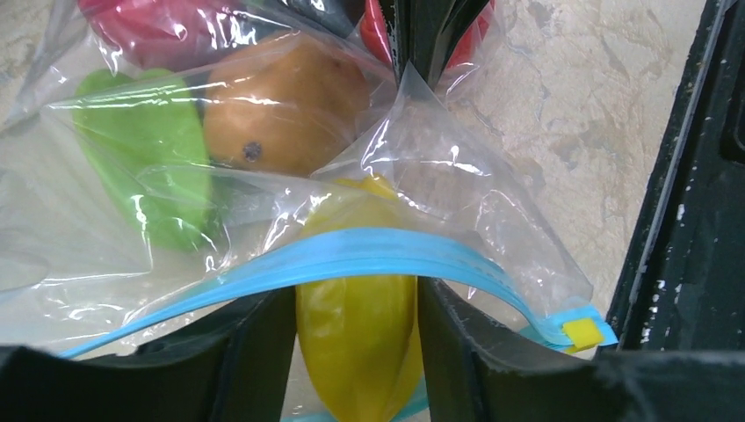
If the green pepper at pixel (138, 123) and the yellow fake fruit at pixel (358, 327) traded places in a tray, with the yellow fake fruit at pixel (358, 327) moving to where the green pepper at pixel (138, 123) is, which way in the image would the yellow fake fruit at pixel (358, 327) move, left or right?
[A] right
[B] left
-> B
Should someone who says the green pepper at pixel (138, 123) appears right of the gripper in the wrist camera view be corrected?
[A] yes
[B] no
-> A
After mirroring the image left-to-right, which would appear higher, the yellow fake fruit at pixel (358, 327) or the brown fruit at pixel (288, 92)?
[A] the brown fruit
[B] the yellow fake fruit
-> A
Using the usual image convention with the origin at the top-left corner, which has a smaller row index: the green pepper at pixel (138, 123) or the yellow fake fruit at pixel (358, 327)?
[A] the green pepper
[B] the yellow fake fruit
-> A
